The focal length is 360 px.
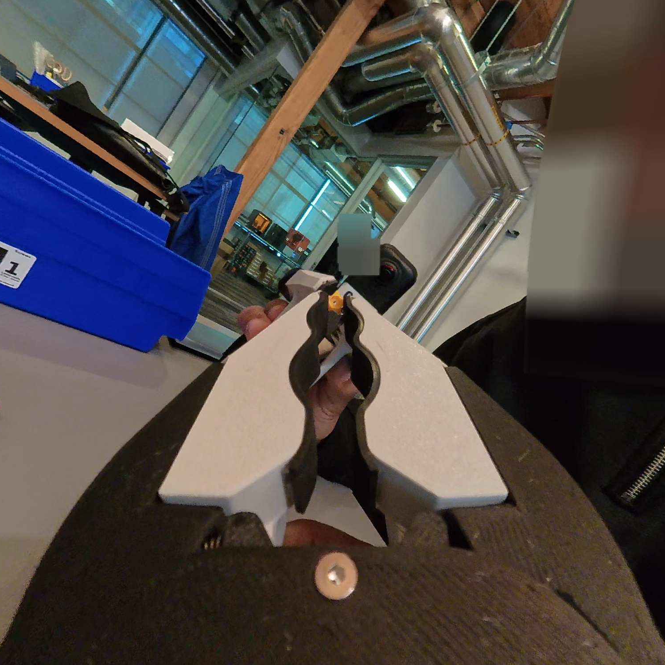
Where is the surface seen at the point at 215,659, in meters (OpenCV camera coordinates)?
(-0.014, 0.039, 0.043)

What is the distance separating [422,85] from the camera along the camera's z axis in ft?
9.834

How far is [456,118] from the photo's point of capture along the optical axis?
2709 millimetres

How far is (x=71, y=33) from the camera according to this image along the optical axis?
505.8 cm

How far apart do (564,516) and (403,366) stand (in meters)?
0.046

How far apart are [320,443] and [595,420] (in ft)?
0.789

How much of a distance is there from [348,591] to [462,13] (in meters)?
3.973

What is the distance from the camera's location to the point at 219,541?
61 mm

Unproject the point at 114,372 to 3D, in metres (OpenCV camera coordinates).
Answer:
(-0.175, 0.033, 0.294)

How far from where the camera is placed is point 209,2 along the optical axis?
420.1 centimetres

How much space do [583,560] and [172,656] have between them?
60mm

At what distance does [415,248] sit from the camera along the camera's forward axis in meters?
3.325

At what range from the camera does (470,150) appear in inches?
114.92

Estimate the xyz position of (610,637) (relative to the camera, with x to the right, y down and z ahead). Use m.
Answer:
(0.037, 0.041, 0.046)

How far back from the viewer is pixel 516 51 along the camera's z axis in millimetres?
2320

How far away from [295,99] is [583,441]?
9.650 ft

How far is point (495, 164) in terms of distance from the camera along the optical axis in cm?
295.1
